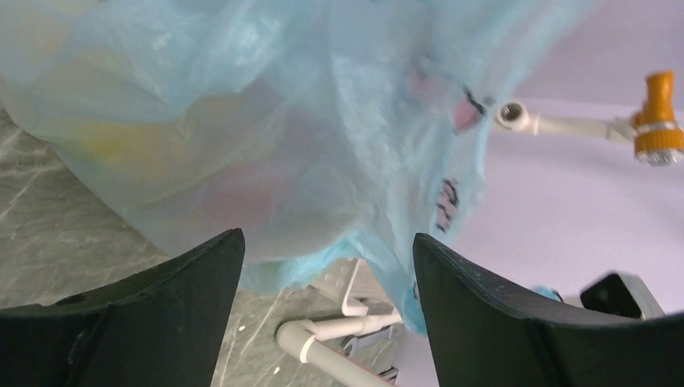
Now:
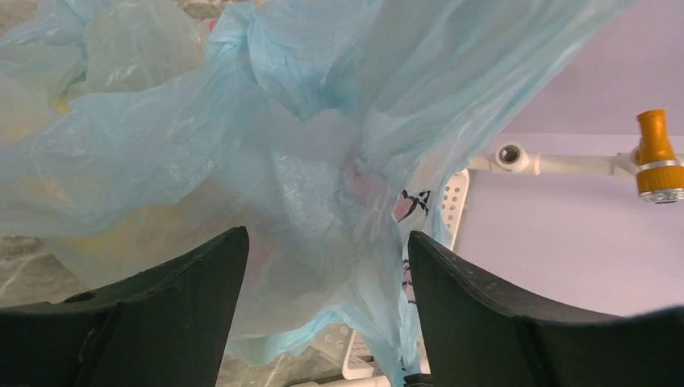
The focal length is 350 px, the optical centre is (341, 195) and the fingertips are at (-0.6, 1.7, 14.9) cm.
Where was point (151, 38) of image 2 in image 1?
out of view
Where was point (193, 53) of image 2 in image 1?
out of view
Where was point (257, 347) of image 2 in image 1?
[270, 274]
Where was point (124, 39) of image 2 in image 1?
out of view
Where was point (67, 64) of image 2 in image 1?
out of view
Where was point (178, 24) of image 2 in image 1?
out of view
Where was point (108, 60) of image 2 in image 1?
out of view
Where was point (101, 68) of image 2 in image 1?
out of view
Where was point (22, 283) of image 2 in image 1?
[33, 196]
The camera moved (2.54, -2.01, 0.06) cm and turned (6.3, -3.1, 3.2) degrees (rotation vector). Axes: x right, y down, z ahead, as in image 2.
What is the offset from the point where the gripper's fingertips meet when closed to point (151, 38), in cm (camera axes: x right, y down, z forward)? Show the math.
Match in image 1: out of view, so can't triangulate
Depth by eye ≈ 18.0 cm
Right of the camera ≈ -9.9 cm
Down from the camera ≈ -8.2 cm
From the fingertips = (right, down, depth) − fingertips = (-9.9, -8.2, 18.0) − (-0.6, 1.7, 14.9) = (-9.3, -9.9, 3.1) cm
Between the fingers? no
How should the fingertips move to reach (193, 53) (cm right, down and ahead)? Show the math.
Match in image 1: out of view, so can't triangulate
Depth by eye ≈ 20.0 cm
Right of the camera ≈ -8.6 cm
Down from the camera ≈ -8.2 cm
From the fingertips = (right, down, depth) − fingertips = (-8.6, -8.2, 20.0) − (-0.6, 1.7, 14.9) = (-8.0, -9.9, 5.1) cm
Between the fingers? no
